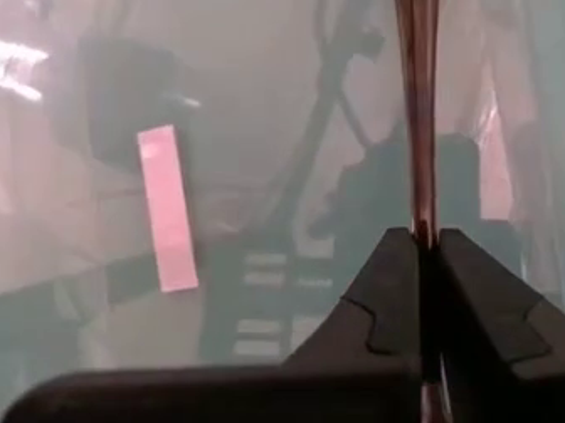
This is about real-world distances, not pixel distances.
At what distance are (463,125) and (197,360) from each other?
0.08 meters

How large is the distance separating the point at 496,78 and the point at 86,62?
0.331 ft

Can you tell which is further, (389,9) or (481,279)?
(389,9)

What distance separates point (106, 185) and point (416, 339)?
0.10m

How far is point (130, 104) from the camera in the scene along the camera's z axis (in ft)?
0.46

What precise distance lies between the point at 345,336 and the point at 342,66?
7.9 cm

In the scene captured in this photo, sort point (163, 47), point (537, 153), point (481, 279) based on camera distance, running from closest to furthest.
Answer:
point (481, 279) < point (537, 153) < point (163, 47)

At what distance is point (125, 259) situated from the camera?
141mm

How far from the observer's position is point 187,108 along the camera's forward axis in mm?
138

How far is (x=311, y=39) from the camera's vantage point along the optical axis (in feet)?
0.43

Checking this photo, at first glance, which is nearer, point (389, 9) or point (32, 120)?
point (389, 9)

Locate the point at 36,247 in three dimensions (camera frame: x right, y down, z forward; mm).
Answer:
(-60, 9, 147)

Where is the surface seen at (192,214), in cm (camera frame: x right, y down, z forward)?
(-2.1, 0.0, 13.7)

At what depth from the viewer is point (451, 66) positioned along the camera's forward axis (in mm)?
122

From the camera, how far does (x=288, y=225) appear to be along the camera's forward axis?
132 mm

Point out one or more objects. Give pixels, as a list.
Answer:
- slim dark-handled fork (414,61)

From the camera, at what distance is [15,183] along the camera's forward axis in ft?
0.49

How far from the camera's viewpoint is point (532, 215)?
0.12 m
